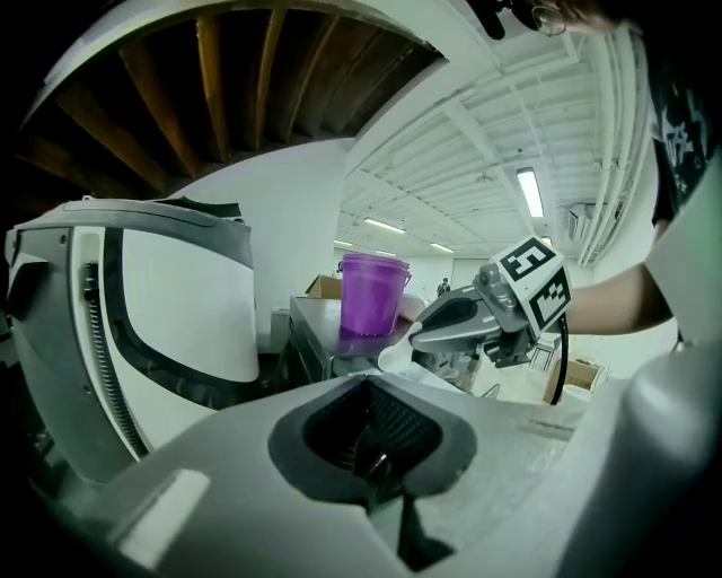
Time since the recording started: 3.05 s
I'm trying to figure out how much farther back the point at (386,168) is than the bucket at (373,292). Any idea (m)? 1.83
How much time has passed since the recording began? 3.05 seconds have passed since the recording began.
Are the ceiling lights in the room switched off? No, they're on.
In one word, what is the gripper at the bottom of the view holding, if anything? Nothing
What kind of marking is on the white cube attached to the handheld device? Black-and-white square marker patterns
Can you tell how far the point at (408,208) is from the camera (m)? 3.28
